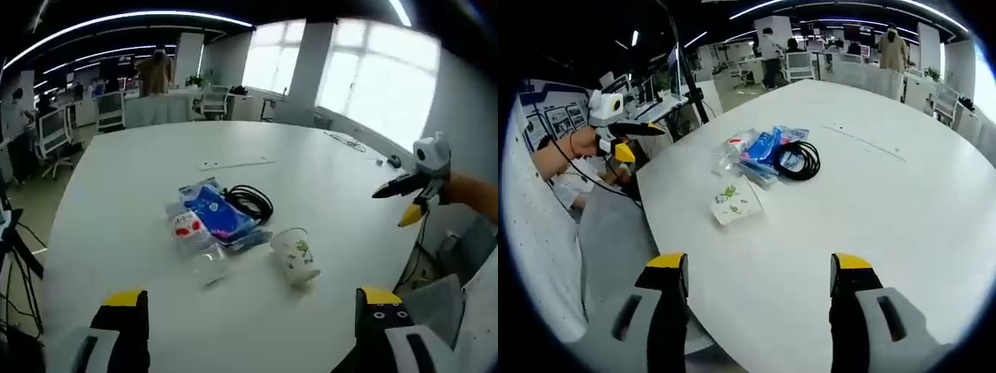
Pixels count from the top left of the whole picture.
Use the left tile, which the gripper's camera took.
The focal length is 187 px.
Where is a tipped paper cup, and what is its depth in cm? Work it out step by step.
Position in the image: (295, 257)
Endpoints: (278, 263), (311, 252)
Apparent span = √((311 − 278)² + (263 − 252)²) = 35 px
Actual span ≈ 5.6 cm
Depth = focal length × actual span / apparent span = 187 × 5.6 / 35 = 29.9 cm
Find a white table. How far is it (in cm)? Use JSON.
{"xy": [335, 177], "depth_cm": 69.8}
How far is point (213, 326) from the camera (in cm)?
21.8
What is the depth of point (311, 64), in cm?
229.1
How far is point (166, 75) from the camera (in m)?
1.820
